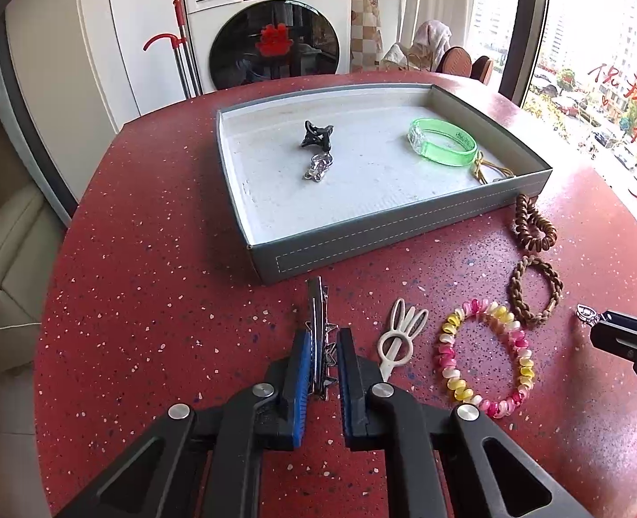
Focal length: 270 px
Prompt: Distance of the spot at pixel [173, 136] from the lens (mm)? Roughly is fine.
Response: Approx. 300 mm.

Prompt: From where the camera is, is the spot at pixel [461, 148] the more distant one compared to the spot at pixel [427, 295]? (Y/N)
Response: Y.

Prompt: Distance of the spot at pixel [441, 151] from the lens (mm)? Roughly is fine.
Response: Approx. 221 mm.

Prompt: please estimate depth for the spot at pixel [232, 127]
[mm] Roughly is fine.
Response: Approx. 266 mm.

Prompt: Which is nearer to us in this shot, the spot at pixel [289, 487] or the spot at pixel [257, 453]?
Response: The spot at pixel [257, 453].

